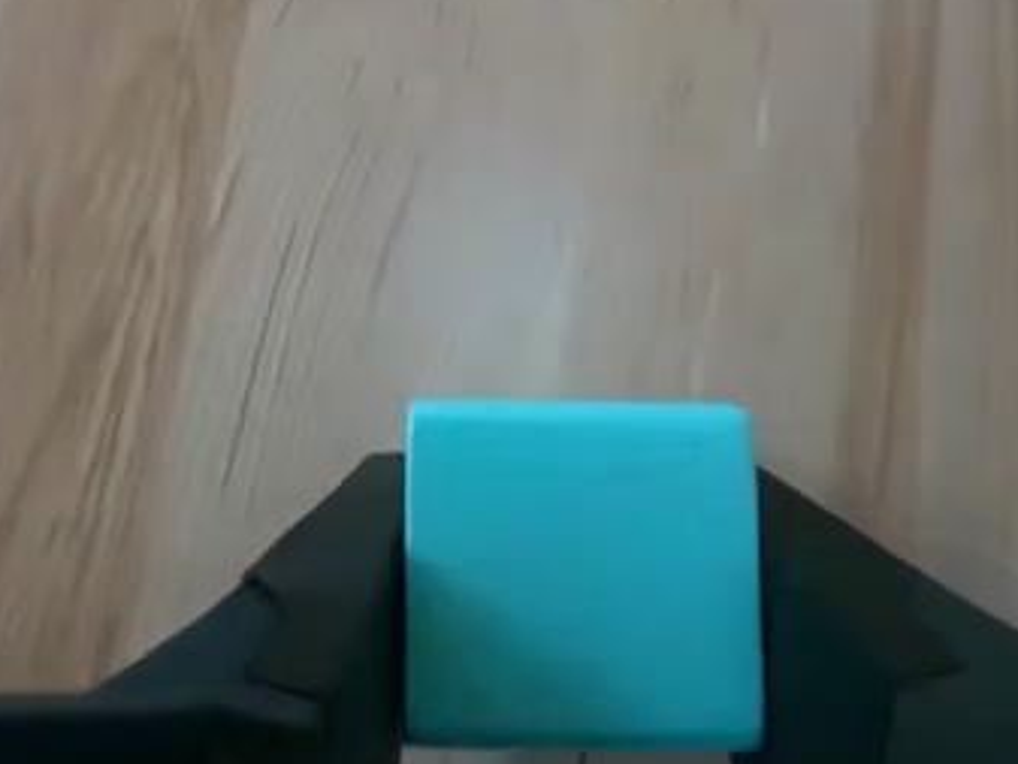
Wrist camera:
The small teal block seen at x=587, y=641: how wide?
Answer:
3.0 centimeters
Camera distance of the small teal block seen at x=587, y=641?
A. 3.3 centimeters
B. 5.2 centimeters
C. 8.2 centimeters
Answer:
C. 8.2 centimeters
